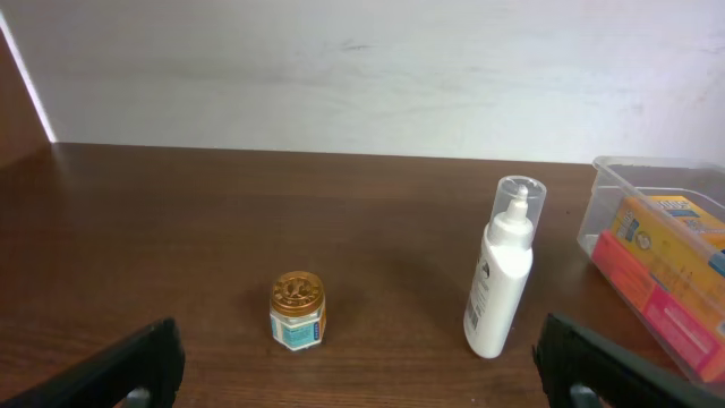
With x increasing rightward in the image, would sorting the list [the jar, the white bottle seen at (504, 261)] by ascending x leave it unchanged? yes
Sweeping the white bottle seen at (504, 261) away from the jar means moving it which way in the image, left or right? right
